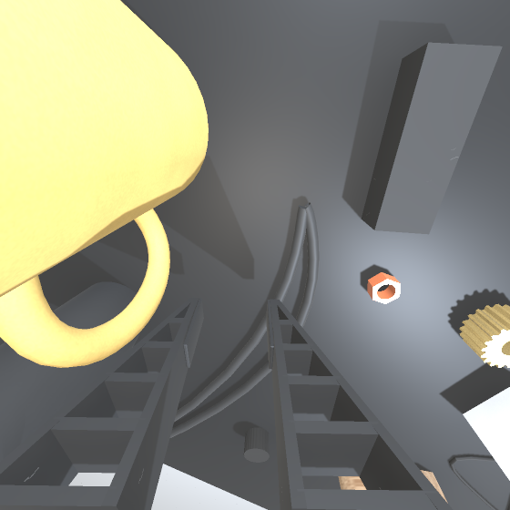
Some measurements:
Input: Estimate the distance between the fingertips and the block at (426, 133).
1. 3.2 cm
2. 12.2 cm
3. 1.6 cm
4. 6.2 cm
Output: 2. 12.2 cm
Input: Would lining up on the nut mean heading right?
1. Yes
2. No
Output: 1. Yes
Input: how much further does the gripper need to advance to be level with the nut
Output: 1.6 cm
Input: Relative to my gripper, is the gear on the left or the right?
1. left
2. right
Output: 2. right
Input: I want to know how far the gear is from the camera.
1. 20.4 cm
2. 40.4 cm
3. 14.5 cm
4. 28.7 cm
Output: 3. 14.5 cm
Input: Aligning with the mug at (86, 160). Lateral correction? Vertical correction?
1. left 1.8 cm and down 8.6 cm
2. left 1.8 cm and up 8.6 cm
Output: 2. left 1.8 cm and up 8.6 cm
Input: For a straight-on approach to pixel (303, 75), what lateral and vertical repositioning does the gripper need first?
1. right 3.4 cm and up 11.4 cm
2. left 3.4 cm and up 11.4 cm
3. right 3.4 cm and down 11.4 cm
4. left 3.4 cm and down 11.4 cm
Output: 1. right 3.4 cm and up 11.4 cm
